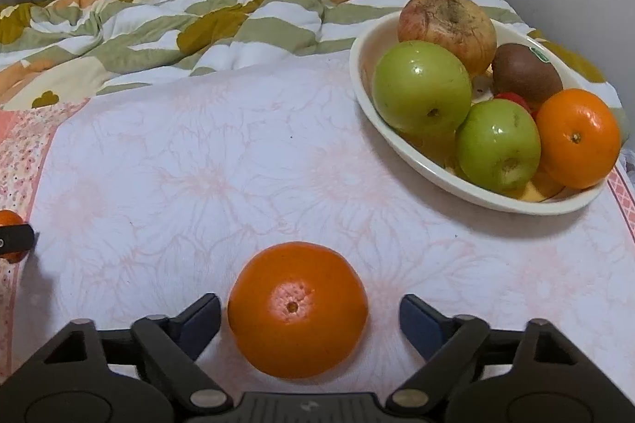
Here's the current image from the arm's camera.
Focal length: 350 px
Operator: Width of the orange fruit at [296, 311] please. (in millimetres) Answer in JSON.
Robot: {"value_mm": 57}
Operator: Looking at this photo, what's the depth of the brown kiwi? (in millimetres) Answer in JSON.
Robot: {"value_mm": 199}
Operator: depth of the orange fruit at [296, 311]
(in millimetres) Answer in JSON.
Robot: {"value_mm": 125}
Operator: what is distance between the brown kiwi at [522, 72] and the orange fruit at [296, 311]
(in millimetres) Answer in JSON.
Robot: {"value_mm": 225}
